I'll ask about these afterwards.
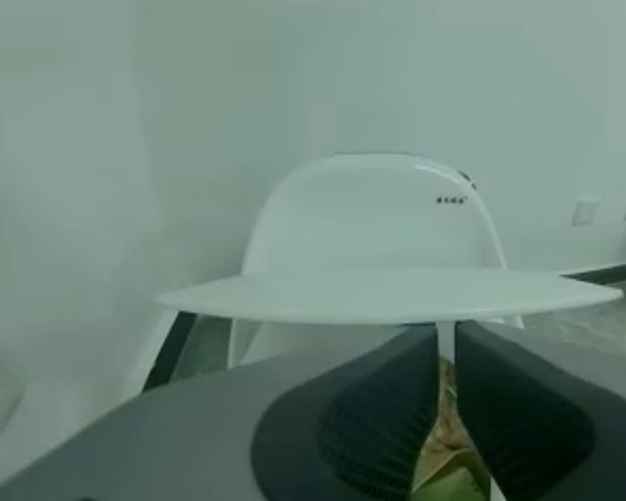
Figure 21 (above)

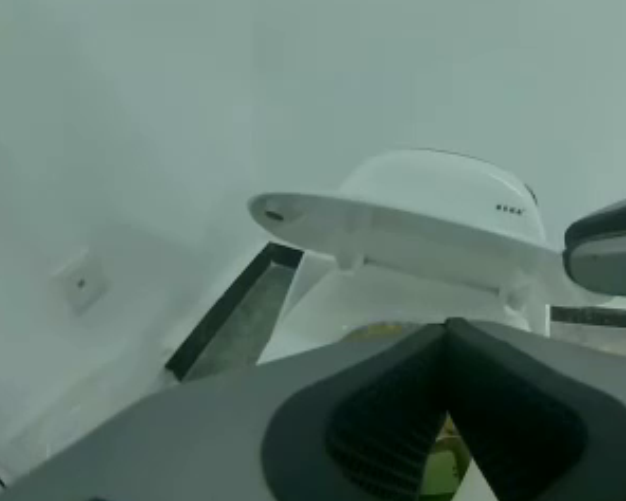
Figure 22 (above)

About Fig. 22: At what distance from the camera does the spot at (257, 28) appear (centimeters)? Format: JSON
{"answer_cm": 72.1}
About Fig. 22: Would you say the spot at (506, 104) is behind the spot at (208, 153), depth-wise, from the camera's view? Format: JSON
{"answer": false}
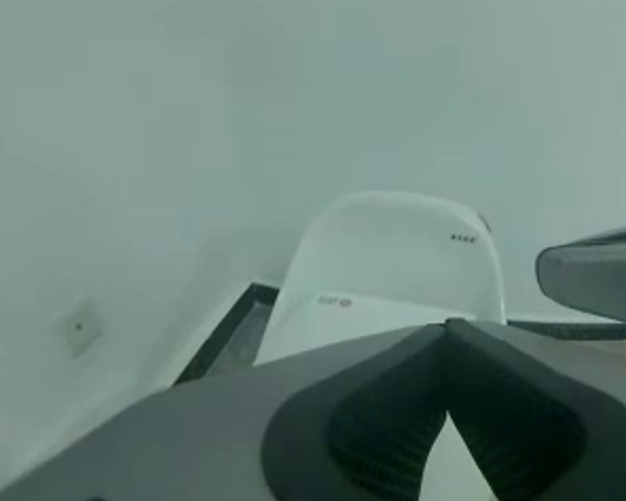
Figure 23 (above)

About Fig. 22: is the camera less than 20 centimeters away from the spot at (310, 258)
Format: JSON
{"answer": false}
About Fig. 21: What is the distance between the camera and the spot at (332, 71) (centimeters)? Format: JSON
{"answer_cm": 60.7}
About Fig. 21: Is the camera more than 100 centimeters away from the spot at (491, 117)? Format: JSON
{"answer": false}
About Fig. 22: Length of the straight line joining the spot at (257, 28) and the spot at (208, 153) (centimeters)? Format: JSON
{"answer_cm": 33.5}
